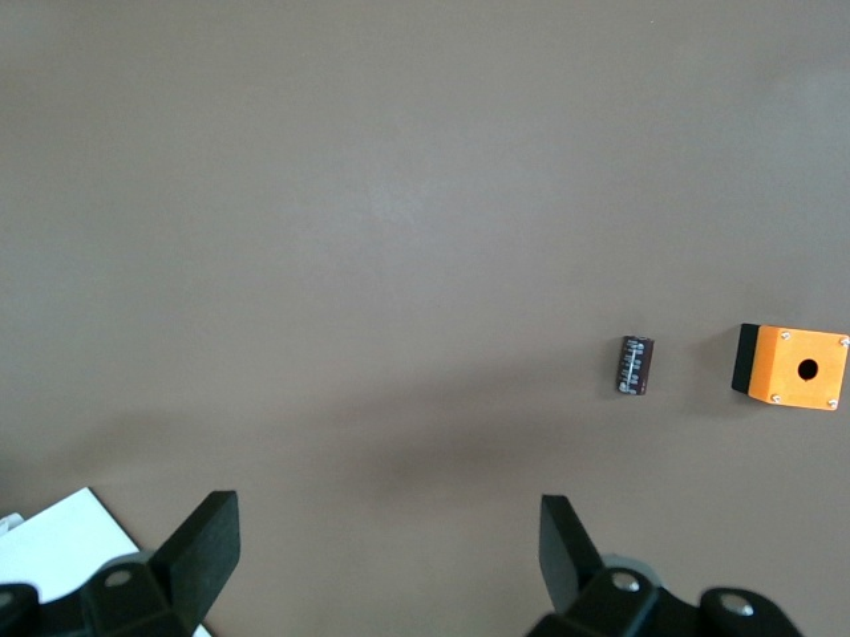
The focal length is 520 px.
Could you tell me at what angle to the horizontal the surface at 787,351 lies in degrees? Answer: 7 deg
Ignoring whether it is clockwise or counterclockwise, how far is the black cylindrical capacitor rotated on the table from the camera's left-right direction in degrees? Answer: 83 deg
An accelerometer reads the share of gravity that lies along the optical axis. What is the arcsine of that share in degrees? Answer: 85 deg
